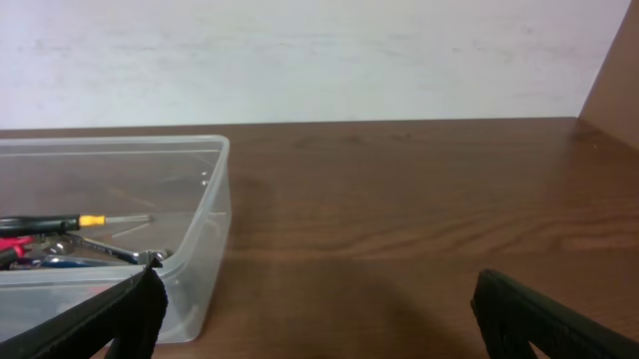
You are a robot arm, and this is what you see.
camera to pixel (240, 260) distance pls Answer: about 32.8 centimeters
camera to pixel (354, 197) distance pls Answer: about 41.7 centimeters
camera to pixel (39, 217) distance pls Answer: about 33.0 centimeters
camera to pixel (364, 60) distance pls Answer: about 55.4 centimeters
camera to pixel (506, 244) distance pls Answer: about 34.4 centimeters
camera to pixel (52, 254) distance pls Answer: about 32.2 centimeters
